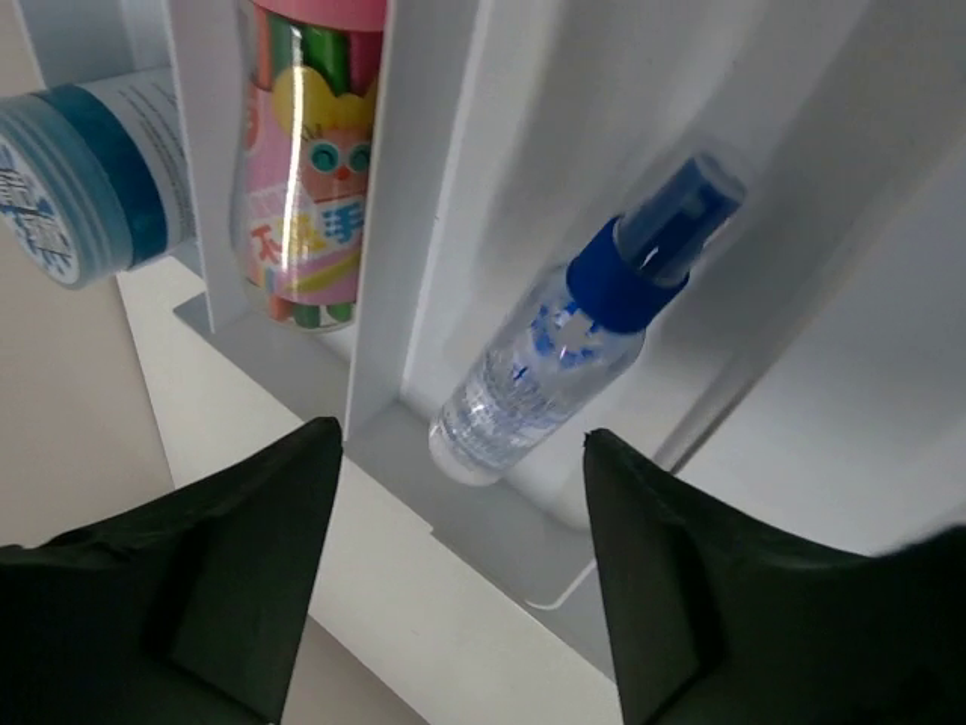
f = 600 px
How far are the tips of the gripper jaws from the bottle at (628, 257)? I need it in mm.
59 mm.

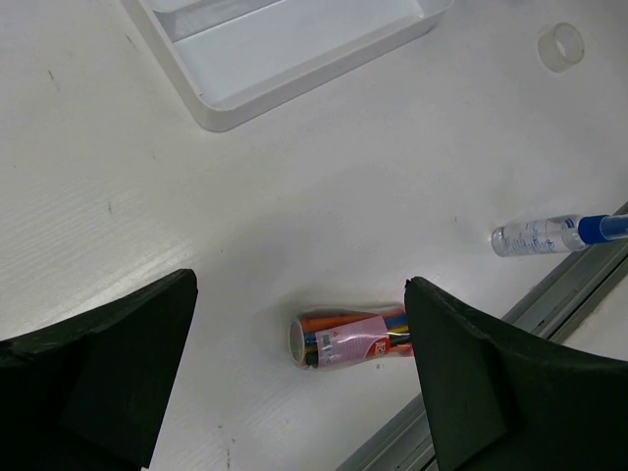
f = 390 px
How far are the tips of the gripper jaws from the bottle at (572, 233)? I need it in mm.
274 mm.

